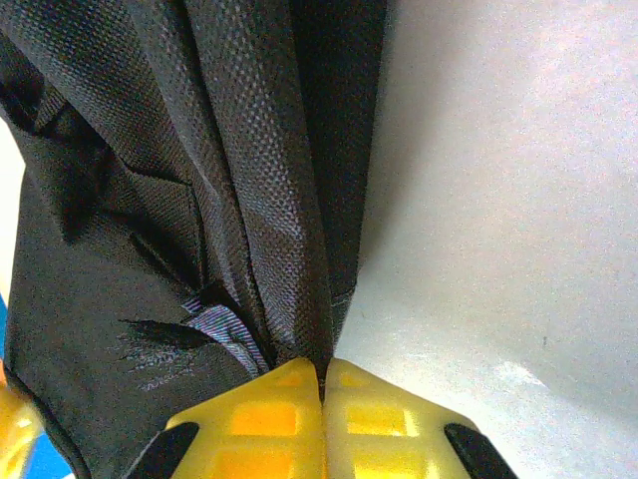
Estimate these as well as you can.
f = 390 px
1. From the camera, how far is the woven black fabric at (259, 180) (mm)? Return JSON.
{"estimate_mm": 82}
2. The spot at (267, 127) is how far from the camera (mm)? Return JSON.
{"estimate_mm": 74}
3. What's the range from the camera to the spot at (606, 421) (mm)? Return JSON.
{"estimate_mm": 72}
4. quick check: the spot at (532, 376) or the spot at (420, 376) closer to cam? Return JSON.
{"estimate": "spot at (532, 376)"}
